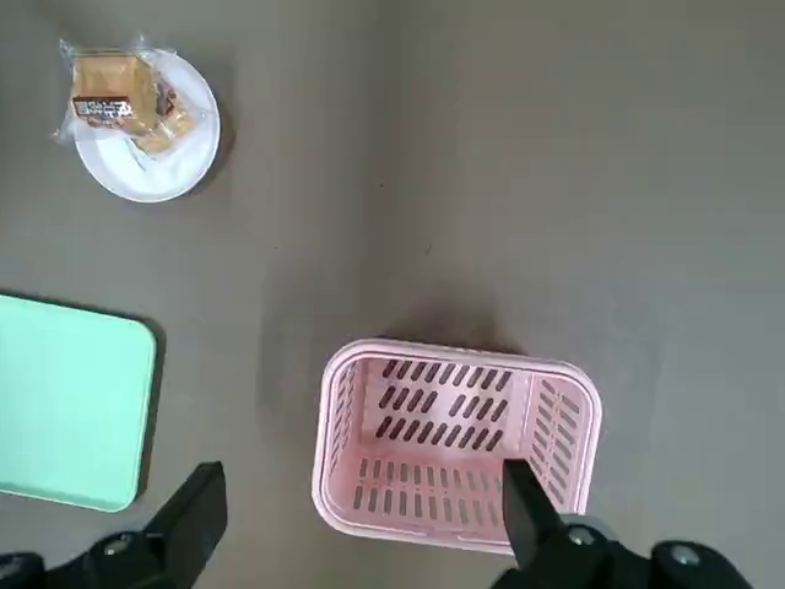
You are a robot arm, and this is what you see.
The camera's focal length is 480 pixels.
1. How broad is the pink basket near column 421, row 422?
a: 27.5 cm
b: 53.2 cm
a
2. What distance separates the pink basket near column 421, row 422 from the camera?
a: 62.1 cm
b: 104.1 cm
a
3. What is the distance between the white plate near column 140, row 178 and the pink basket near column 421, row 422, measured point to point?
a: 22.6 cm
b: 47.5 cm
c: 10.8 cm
b
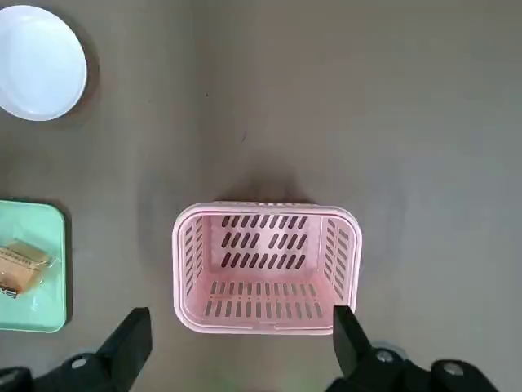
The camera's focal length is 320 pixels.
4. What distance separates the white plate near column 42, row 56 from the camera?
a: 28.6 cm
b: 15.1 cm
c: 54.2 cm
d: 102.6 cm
c
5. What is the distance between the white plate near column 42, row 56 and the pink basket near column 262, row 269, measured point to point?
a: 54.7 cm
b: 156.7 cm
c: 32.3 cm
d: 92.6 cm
a
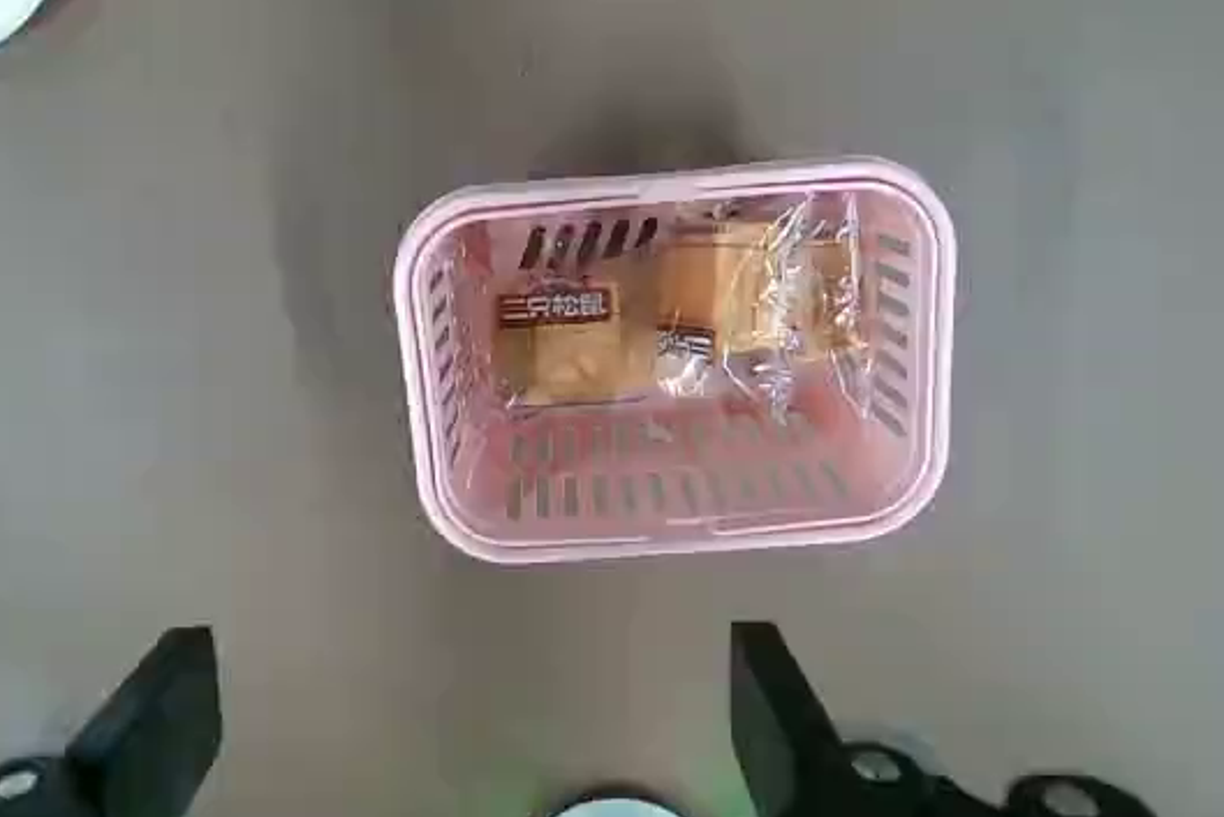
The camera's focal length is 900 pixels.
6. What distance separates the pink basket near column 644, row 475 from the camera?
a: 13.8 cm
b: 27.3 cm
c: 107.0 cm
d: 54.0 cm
d
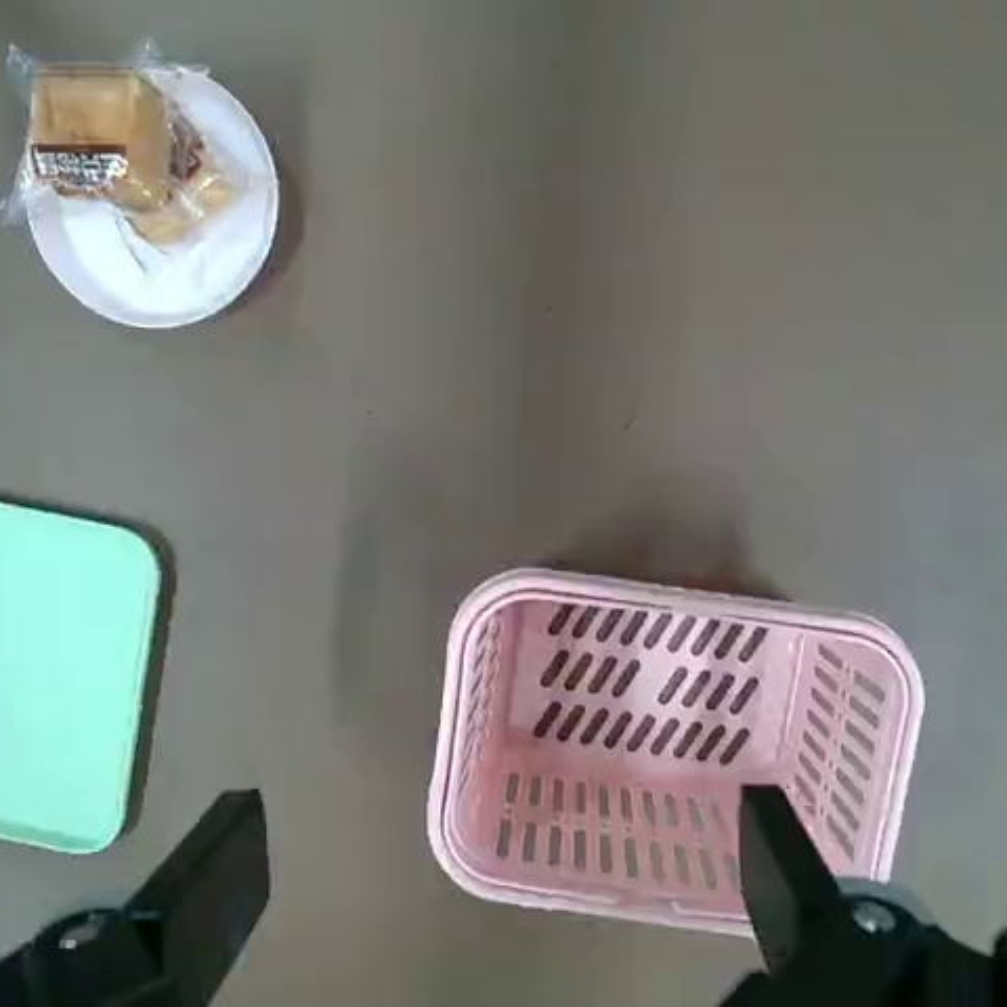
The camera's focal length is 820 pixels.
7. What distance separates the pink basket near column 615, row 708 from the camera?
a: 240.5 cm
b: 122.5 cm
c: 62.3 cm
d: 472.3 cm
c
